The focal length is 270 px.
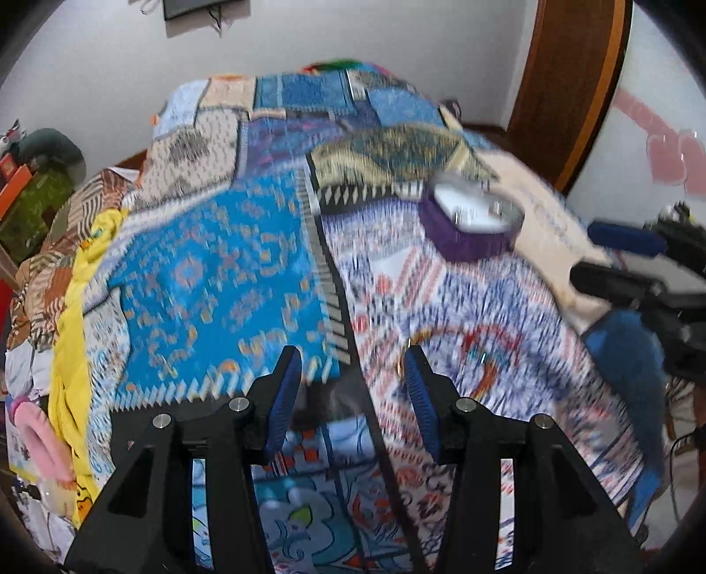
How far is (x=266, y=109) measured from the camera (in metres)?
0.509

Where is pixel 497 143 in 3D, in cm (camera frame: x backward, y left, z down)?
(-175.7, -116.9, -114.4)

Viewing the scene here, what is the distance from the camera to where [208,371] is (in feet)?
0.496

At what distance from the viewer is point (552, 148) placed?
136.3 centimetres

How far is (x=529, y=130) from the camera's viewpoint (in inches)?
59.49

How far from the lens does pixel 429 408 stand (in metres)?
0.078

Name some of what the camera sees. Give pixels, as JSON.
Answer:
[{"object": "gold ring", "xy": [432, 333]}, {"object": "yellow cloth", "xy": [71, 309]}]

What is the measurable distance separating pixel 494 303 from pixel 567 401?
96 mm

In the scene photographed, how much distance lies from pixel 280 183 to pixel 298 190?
0.115 feet

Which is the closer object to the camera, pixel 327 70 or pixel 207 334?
pixel 207 334

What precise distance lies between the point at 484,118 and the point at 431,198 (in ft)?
7.353

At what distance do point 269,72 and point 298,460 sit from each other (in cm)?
154.5

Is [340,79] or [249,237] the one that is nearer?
[249,237]

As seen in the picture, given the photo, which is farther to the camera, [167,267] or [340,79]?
[340,79]

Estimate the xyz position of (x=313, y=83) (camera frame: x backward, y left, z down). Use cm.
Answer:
(-59.6, 11.1, -55.8)

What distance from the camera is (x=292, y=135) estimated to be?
0.459 meters

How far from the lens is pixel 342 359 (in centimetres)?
17.1

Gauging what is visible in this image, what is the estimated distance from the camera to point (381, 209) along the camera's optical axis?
250mm
